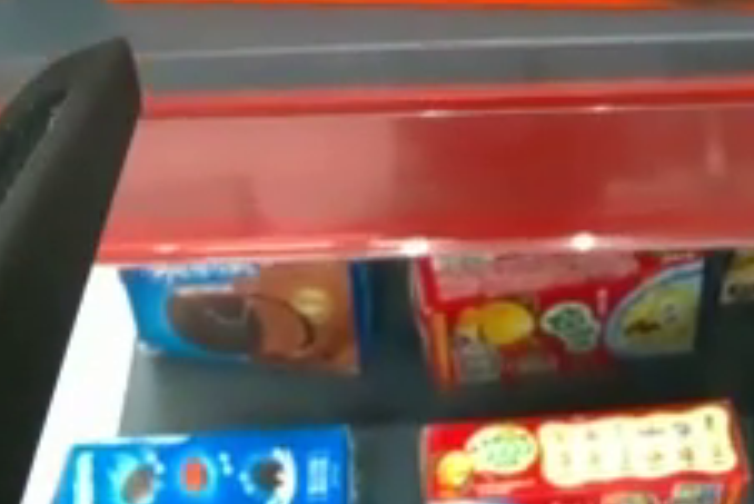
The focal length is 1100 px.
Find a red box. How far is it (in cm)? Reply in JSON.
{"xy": [582, 485], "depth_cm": 48.0}
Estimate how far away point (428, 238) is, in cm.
23.7
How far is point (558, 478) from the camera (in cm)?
48.1
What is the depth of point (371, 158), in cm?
22.8
